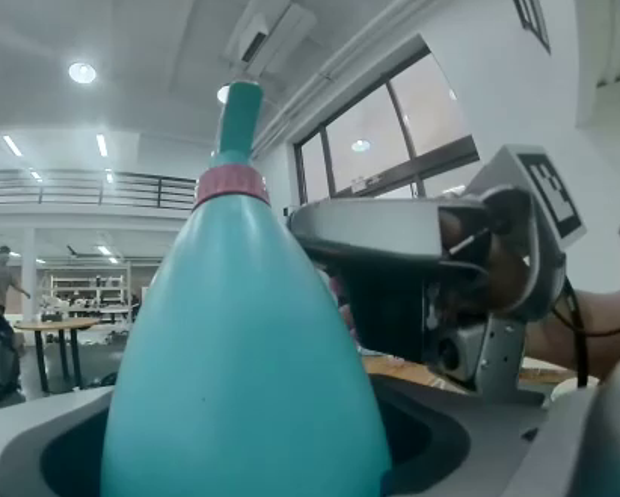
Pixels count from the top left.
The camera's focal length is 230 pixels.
Operator: Give me the range from the camera to the pink collar at <231, 183>. Roughly is fine.
Robot: About 10 cm from the camera.
Operator: Based on this photo, what's the distance between the pink collar at <231, 183> and the spot at <198, 358>? Roughly is fine.
Robot: Roughly 8 cm.
Operator: whats closer to the camera the spot at <430, 207> or the spot at <196, 375>
Robot: It's the spot at <196, 375>.
Operator: What depth does the camera see the spot at <198, 358> at? Roughly is fine.
Robot: 4 cm, roughly.
